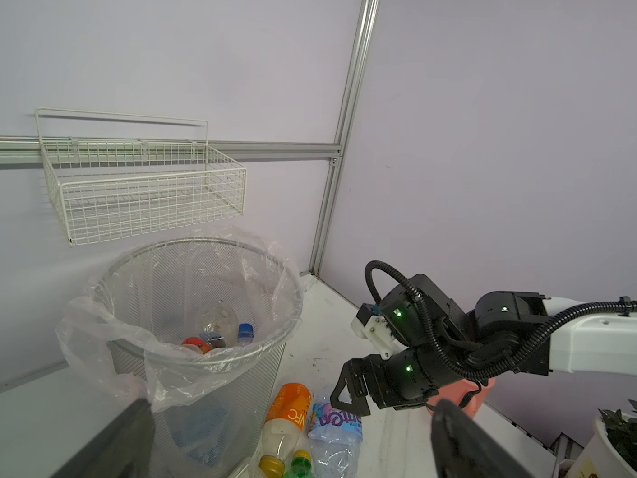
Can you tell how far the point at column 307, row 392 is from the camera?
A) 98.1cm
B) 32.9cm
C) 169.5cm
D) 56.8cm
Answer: D
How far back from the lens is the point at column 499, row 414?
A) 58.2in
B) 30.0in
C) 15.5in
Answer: B
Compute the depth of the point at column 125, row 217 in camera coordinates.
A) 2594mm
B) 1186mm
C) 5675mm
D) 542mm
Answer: D
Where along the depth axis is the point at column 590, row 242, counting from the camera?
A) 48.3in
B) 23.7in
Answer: B
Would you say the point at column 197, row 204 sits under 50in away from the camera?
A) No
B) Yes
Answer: B
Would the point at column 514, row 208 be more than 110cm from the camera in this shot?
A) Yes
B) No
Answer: B
